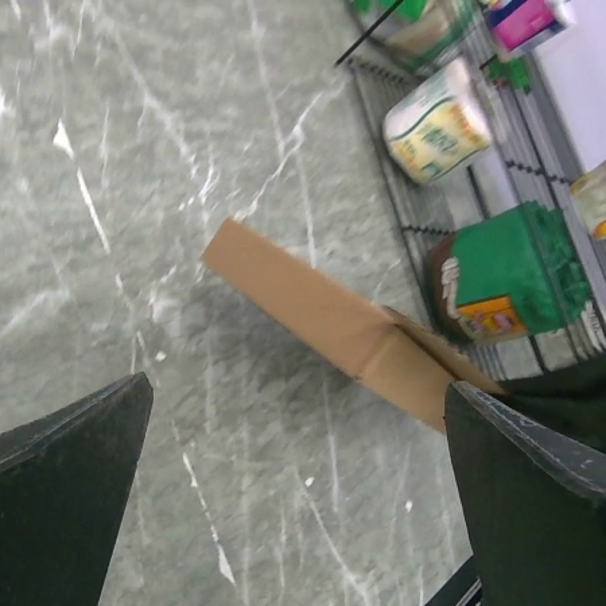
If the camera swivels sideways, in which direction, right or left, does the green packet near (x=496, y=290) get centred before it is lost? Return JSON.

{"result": "right"}

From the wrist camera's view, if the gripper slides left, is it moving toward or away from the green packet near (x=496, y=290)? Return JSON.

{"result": "away from"}

